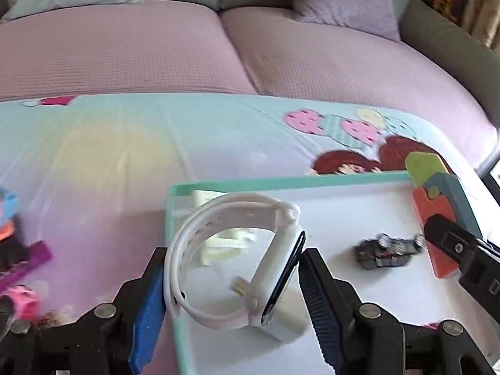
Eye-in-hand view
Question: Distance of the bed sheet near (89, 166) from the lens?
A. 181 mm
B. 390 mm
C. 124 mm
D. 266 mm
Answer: D.

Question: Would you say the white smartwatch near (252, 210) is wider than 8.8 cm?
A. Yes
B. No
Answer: B.

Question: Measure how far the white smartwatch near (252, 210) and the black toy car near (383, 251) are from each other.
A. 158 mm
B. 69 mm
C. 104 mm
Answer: A.

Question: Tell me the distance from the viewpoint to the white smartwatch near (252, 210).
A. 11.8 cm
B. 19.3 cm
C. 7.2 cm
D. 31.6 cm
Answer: A.

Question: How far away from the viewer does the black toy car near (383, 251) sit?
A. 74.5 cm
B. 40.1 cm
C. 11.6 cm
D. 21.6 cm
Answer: D.

